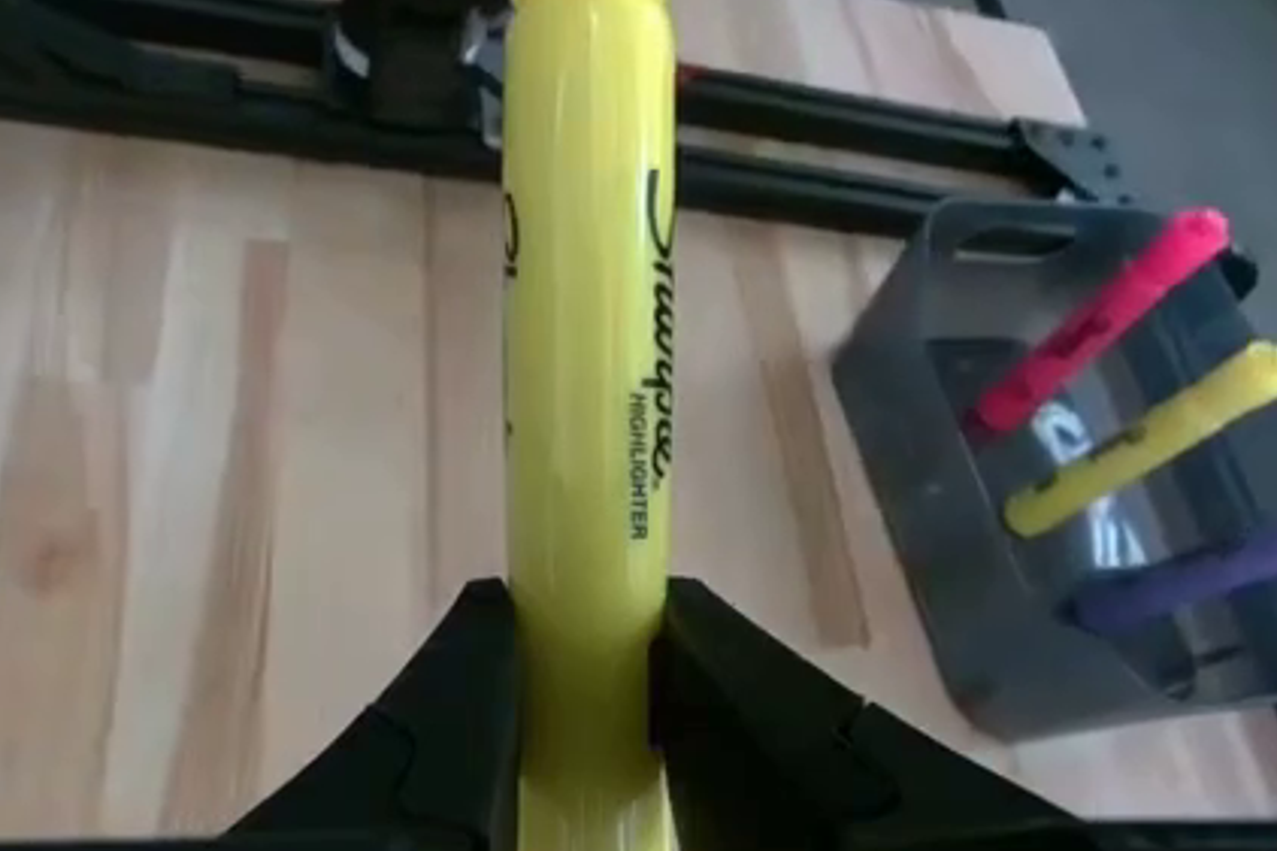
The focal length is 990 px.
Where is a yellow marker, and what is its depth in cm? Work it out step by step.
Location: (591, 46)
Opposite edges: (509, 428), (670, 428)
Size in the image = 670 - 509 = 161 px
Real size ~ 1.6 cm
Distance from the camera = focal length * real size / size in the image = 990 * 1.6 / 161 = 9.8 cm
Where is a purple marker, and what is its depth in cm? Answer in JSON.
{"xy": [1136, 595], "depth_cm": 37.0}
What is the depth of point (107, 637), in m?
0.298
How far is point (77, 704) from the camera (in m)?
0.287
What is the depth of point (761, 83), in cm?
47.4
